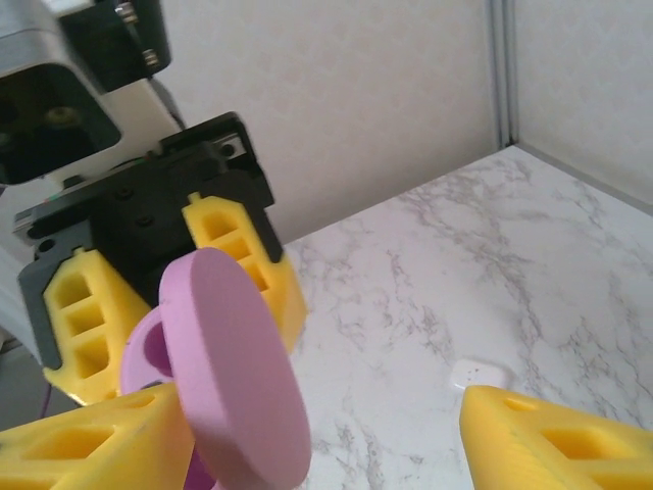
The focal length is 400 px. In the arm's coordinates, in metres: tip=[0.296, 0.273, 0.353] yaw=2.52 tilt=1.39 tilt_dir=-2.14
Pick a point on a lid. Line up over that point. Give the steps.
Lid: pixel (235, 369)
Spot straight below the gripper: below the image
Offset right in the image ≈ -0.013 m
Offset up in the image ≈ -0.004 m
Image right, in the arm's axes = (cos(yaw), sin(yaw)) = (cos(2.52), sin(2.52)) = (-0.813, 0.582)
Image up, in the arm's axes = (-sin(yaw), cos(yaw)) = (-0.582, -0.813)
Move = offset right × image right + offset up × image up = -0.013 × (-0.813, 0.582) + (-0.004) × (-0.582, -0.813) = (0.013, -0.004) m
Goal = tip + move = (0.296, 0.273) + (0.013, -0.004) = (0.309, 0.269) m
Length of the move = √(0.013² + (-0.004)²) = 0.014 m
Lined up to begin with (within 0.02 m)? 0.014 < 0.02, so yes
